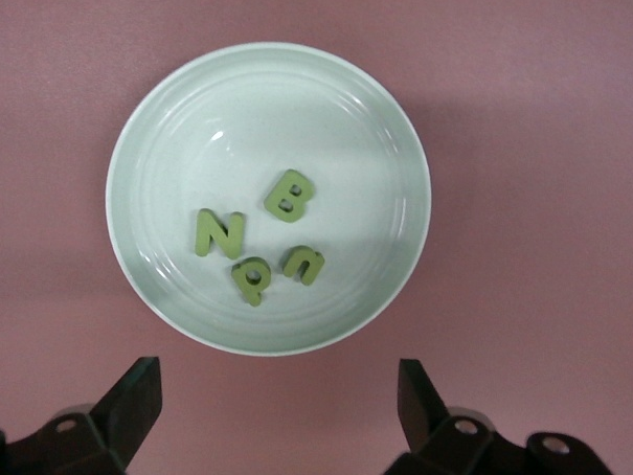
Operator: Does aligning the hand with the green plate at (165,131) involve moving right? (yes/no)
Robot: no
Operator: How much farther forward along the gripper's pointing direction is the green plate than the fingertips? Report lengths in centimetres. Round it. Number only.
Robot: 9
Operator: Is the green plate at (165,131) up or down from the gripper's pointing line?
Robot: up
